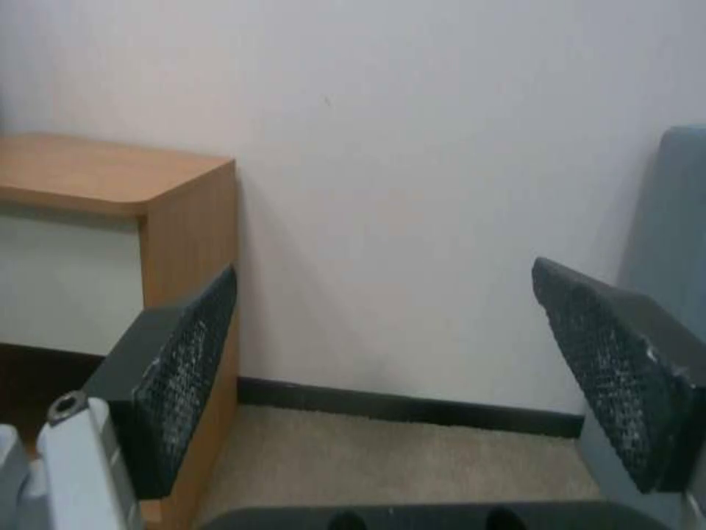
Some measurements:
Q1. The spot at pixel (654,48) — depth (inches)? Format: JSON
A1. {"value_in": 26.1}

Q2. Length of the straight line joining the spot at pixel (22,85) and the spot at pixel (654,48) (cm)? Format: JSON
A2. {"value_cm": 121.4}

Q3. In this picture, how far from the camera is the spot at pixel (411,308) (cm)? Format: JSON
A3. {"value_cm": 80.2}

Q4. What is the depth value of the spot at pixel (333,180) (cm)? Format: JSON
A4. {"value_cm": 72.2}

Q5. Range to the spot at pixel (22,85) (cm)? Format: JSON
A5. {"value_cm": 69.0}

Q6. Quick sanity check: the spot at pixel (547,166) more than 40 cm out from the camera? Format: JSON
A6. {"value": true}

